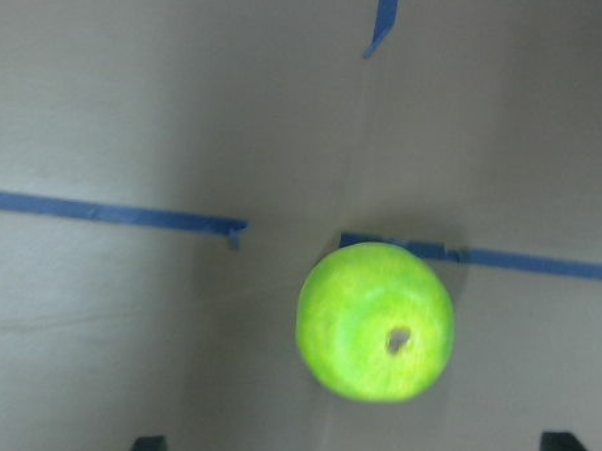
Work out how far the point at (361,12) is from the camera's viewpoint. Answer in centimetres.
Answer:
31.1
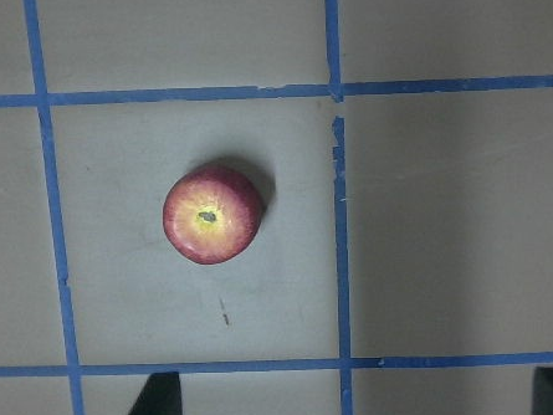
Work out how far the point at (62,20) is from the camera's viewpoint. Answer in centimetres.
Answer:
46.0
